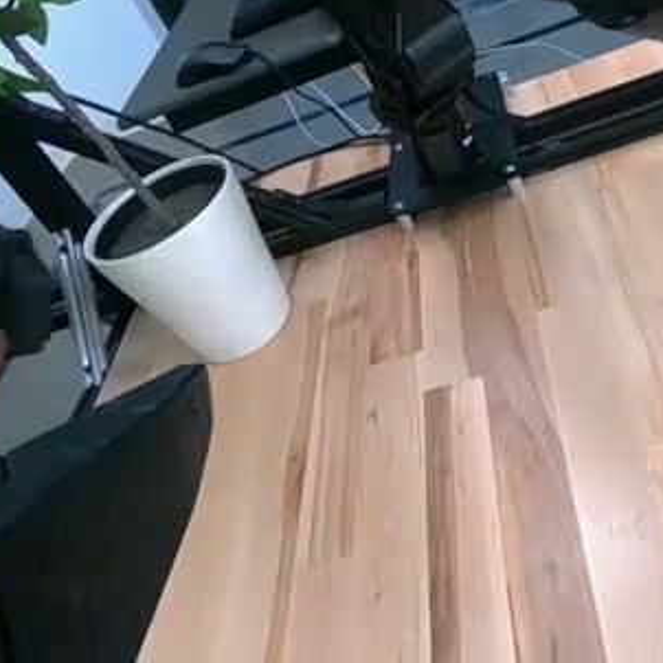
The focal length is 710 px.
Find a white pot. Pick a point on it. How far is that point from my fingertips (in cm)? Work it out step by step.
Where the fingertips would meet: pixel (485, 388), depth ≈ 10.9 cm
White pot: pixel (194, 257), depth ≈ 52.9 cm
Forward = object depth - fingertip depth = 52.9 - 10.9 = 42.0 cm
Right of the fingertips ≈ -17.7 cm
Down from the fingertips ≈ -2.6 cm
Total distance = √(forward² + right² + down²) = √(42.0² + (-17.7)² + (-2.6)²) = 45.7 cm
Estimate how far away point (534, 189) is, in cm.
63.5
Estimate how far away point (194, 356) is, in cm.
63.5
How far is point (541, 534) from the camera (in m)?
0.390
